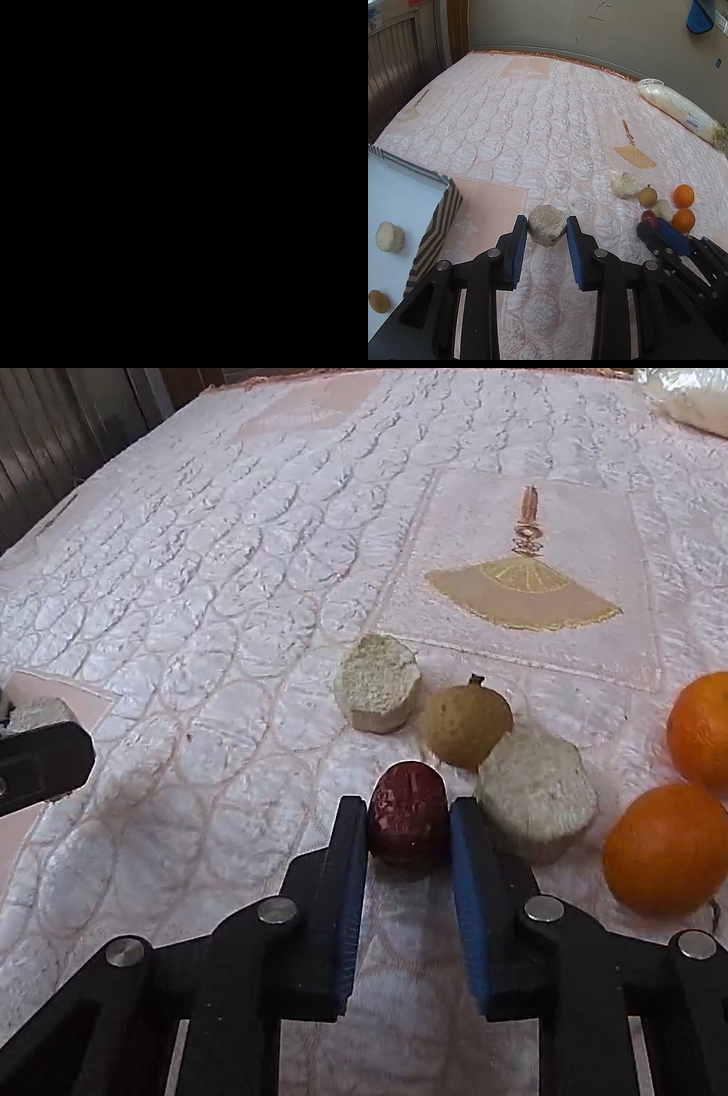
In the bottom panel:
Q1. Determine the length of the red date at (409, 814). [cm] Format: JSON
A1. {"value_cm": 2.8}

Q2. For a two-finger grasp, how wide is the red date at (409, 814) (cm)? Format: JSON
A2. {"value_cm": 1.9}

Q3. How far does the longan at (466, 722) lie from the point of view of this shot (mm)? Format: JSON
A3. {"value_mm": 130}

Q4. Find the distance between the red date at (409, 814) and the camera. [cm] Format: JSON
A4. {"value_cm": 11.4}

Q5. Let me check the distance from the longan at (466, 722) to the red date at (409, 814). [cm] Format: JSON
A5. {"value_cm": 3.0}

